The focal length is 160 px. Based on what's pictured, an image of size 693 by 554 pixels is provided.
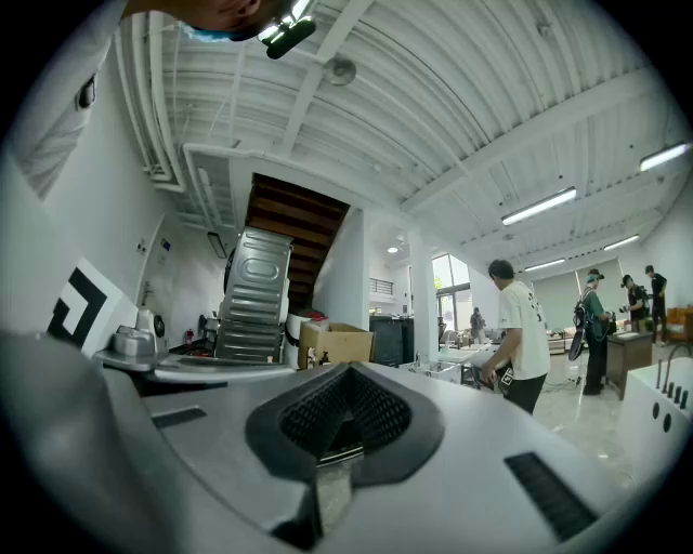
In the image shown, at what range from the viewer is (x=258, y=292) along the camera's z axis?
1.29m

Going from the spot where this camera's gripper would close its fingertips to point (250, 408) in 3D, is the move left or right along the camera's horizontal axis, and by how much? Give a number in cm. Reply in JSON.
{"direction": "left", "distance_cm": 3.2}

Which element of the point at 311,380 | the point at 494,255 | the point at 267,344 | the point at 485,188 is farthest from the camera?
the point at 494,255

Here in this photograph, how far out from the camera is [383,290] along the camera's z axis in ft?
13.11

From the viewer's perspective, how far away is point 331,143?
4.635 ft

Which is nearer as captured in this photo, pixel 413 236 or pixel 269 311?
pixel 269 311

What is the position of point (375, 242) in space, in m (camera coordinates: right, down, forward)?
(0.510, -0.777, 3.230)

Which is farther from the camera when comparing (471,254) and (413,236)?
(471,254)

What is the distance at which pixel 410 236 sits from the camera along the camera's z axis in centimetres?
237.8

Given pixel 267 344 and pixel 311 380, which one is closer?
pixel 311 380

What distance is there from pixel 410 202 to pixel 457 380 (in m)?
2.19

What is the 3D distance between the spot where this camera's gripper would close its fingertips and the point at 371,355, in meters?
1.47

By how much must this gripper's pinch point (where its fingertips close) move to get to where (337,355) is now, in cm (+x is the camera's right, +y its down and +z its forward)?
(-9.4, 54.3, 115.0)

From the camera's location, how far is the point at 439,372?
3.870 ft

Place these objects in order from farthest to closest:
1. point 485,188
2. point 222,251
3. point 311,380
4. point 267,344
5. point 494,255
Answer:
point 494,255, point 222,251, point 485,188, point 267,344, point 311,380

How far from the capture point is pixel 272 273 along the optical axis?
1386 millimetres

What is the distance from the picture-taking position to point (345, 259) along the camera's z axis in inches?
89.85

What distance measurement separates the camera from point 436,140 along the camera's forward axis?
1084 millimetres

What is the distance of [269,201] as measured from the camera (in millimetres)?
1900

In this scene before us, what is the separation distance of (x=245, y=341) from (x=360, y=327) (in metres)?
1.09

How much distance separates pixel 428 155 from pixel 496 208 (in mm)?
1456

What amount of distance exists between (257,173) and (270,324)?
1.69m

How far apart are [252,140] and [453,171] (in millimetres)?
2187

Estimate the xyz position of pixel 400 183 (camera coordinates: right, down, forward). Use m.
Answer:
(0.642, -1.256, 1.870)

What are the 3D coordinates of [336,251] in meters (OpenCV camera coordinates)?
(-0.222, -0.489, 2.647)

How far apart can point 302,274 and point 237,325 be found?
5.703ft

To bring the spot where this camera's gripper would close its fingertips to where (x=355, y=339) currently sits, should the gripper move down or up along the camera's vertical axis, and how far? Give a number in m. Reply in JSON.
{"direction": "down", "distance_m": 0.437}
